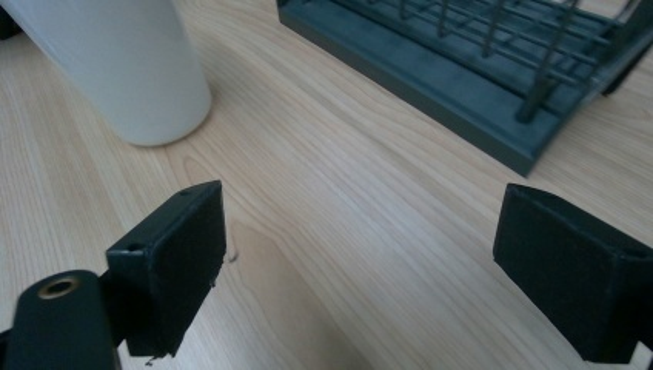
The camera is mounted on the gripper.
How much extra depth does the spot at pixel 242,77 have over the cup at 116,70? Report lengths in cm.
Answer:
My estimate is 8.4 cm.
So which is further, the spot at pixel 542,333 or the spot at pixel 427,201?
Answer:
The farther one is the spot at pixel 427,201.
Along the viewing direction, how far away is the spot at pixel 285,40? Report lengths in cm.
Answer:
About 27.0 cm from the camera.
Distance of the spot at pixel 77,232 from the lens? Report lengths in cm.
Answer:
Maybe 17.5 cm.
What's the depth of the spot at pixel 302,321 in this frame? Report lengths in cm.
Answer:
I'd estimate 14.0 cm.
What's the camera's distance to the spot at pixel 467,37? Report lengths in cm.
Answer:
Its depth is about 20.3 cm.
